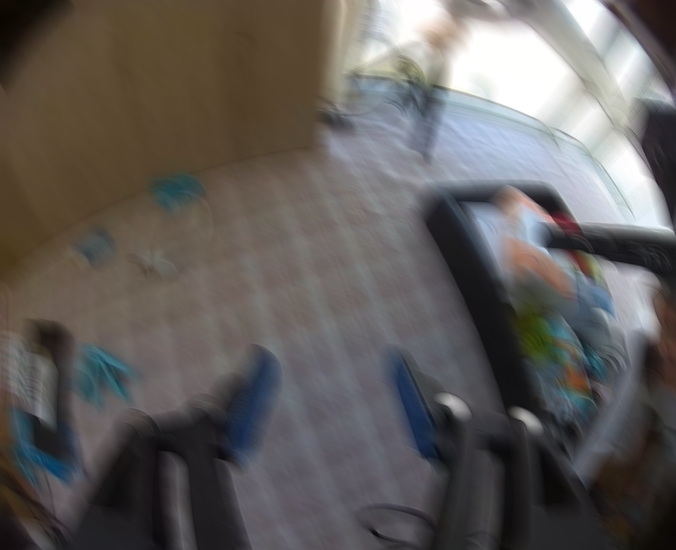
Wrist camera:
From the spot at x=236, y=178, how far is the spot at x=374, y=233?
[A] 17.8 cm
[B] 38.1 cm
A
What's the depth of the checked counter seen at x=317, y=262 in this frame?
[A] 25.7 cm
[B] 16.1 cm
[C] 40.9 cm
A
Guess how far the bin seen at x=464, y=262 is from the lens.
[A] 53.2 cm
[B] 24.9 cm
B
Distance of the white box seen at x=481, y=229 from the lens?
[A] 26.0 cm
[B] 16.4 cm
A
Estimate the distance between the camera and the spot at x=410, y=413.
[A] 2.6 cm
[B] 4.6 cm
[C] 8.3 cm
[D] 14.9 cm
C
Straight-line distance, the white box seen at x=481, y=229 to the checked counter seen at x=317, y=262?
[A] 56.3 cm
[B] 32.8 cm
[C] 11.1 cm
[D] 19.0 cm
D
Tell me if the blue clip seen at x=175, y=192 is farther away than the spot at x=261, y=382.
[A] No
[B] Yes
B
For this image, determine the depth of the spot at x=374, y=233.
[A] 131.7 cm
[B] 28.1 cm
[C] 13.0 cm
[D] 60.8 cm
B
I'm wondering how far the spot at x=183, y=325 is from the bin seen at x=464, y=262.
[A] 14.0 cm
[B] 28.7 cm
B
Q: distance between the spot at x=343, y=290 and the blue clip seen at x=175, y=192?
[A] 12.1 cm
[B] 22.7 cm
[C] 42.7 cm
B
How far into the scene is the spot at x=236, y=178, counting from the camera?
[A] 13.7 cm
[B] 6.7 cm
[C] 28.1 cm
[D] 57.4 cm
C
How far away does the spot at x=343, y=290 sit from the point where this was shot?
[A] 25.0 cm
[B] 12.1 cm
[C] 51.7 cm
A
